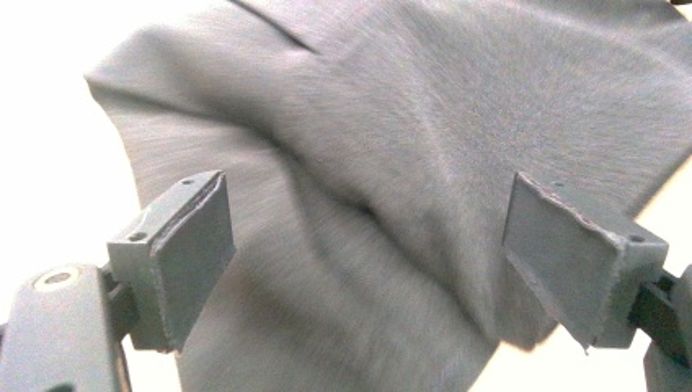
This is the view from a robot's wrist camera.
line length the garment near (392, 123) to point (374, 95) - 21 mm
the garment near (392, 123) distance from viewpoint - 186 mm
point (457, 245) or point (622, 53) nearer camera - Point (457, 245)
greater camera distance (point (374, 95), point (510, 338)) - Point (374, 95)
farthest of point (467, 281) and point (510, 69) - Point (510, 69)
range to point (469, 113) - 194 mm
